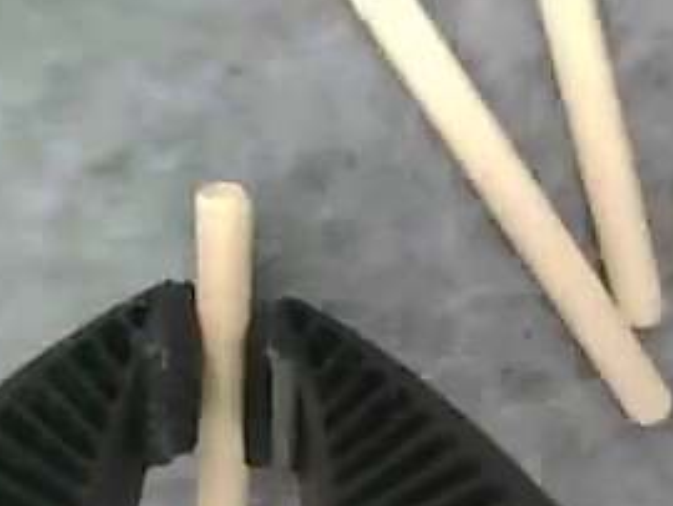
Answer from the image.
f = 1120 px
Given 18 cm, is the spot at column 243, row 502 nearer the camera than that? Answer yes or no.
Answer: Yes
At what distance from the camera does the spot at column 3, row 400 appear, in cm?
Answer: Looks like 10.4 cm.
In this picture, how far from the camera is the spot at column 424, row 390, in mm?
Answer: Roughly 110 mm from the viewpoint.
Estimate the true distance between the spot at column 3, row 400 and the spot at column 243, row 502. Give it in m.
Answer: That's roughly 0.036 m.
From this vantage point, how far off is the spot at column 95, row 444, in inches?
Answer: The spot at column 95, row 444 sits about 4.1 in away.
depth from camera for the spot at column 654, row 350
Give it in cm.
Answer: It's roughly 14.2 cm from the lens.
